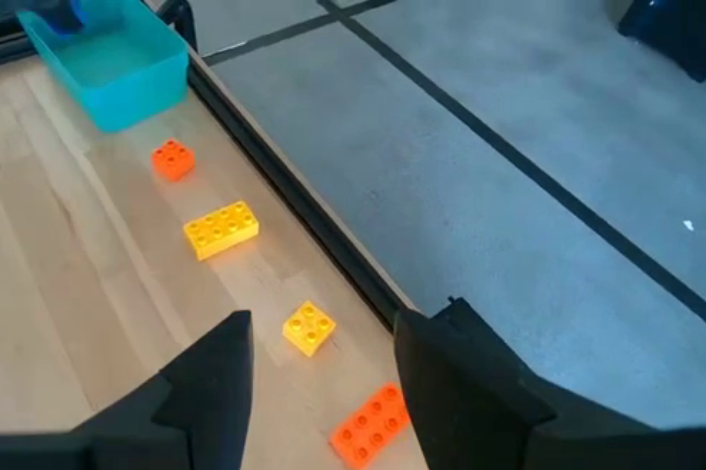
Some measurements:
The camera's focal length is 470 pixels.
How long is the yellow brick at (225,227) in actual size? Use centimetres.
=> 6.3
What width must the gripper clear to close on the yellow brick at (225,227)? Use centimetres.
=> 3.6
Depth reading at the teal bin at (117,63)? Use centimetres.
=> 58.1
